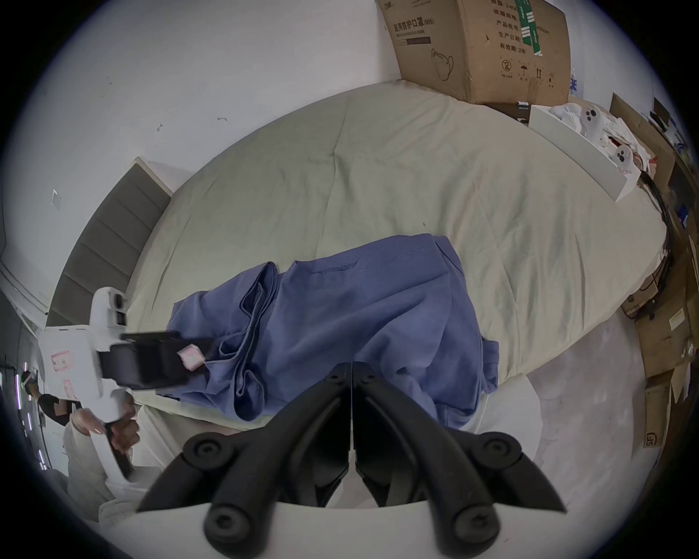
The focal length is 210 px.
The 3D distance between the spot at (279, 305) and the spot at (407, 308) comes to 5 in.
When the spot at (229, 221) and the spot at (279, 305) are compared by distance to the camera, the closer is the spot at (279, 305).
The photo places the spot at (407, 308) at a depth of 6 in.
